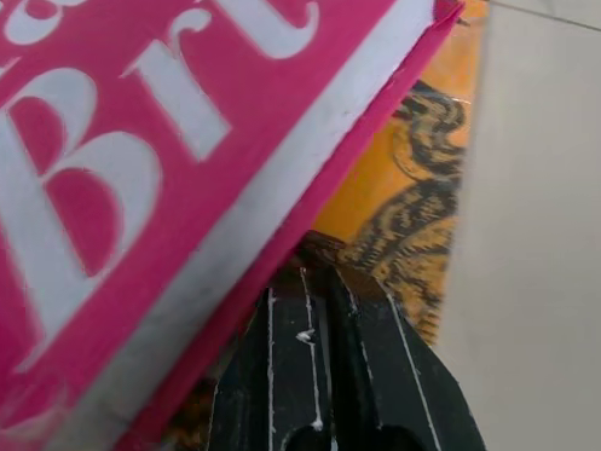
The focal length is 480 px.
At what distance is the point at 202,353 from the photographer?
80 millimetres

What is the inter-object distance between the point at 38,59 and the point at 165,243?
46 millimetres

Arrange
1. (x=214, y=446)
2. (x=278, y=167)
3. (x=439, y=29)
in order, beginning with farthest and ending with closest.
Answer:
(x=439, y=29), (x=278, y=167), (x=214, y=446)

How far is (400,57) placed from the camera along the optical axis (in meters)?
0.102

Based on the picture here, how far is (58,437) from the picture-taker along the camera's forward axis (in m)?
0.063

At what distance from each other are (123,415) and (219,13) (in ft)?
0.230

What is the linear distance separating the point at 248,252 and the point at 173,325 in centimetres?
1.7

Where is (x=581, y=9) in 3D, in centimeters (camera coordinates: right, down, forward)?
(9.9, -7.7, 17.4)

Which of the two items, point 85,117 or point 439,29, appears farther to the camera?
point 439,29

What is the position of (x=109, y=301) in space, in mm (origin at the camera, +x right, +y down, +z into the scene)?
(-27, 11, 66)

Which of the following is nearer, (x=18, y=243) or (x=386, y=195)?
(x=18, y=243)

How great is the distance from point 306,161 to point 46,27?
56 millimetres

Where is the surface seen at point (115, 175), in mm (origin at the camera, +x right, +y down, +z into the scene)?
(-29, -8, 73)

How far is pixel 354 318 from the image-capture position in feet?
0.231

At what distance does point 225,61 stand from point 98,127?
0.024 m

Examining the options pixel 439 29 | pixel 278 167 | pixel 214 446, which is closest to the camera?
pixel 214 446

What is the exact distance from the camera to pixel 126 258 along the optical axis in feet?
0.224

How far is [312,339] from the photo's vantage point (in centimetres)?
6.8

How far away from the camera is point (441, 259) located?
109 millimetres

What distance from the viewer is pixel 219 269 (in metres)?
0.076

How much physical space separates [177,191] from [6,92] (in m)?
0.041

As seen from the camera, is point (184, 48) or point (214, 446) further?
point (184, 48)

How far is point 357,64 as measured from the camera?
87 millimetres
